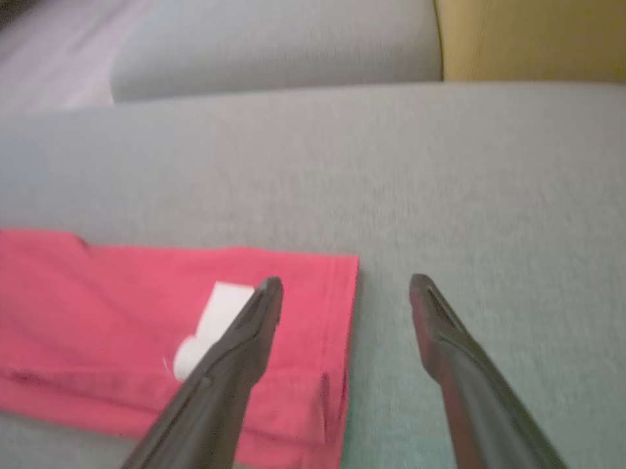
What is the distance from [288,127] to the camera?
0.310 m

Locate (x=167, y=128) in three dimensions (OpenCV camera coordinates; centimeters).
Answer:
(-14.8, -10.8, 35.1)

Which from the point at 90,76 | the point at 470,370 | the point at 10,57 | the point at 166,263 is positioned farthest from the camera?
the point at 10,57

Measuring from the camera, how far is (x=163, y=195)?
0.921ft

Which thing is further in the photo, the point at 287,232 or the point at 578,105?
the point at 578,105

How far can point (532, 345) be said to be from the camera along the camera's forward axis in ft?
0.526

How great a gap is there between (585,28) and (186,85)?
21.19 inches

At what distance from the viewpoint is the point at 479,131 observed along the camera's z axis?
265 millimetres

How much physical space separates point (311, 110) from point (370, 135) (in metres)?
0.075

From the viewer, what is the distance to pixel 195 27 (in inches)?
21.57

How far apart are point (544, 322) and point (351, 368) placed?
0.113m

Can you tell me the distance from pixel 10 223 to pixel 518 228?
1.381 feet

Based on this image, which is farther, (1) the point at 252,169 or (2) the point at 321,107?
(2) the point at 321,107

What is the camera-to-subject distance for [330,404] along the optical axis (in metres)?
0.158

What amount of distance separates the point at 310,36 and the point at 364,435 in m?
0.511

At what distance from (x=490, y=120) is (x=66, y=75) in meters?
1.771

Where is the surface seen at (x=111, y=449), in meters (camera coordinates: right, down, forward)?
(-0.114, 0.121, 0.177)

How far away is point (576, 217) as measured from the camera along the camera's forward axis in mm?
199

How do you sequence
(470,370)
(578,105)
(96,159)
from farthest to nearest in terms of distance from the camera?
(96,159), (578,105), (470,370)

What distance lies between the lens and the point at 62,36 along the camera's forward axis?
1.760 meters

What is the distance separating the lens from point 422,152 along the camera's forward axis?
0.258 meters

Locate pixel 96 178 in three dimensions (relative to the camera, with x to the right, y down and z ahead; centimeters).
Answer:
(-20.0, -5.2, 31.7)

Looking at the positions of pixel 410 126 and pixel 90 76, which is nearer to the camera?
pixel 410 126
